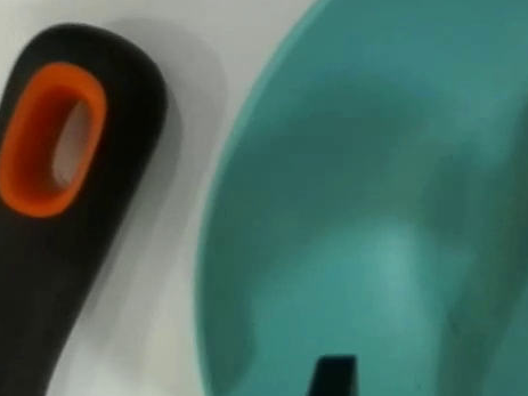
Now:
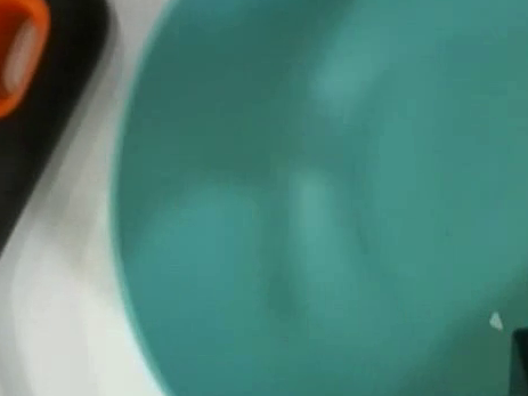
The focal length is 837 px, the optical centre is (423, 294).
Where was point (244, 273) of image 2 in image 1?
hidden
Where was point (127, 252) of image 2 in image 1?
[214, 362]
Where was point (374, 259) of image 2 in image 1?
[471, 343]
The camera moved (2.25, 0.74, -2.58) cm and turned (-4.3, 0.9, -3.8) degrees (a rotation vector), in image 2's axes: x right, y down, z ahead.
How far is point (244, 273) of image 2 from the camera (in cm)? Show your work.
Same point in image 1: hidden, so can't triangulate
Depth by eye ≈ 21.5 cm
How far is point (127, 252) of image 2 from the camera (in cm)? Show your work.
Same point in image 1: (214, 362)
Lens distortion: small
With the camera's turn undone = (214, 362) rotated by (4.3, -0.9, 3.8) degrees = (199, 285)
Shift in x = 199 − 127 = 72 px
Pixels from centre = 199 − 423 = -224 px
Depth = (focal length × move right − pixels from centre × move ahead) / shift = (837 × 2.25 − (-224) × (-2.58)) / 72 = (1883.25 − 577.92) / 72 = 1305.33 / 72 = 18.1 cm
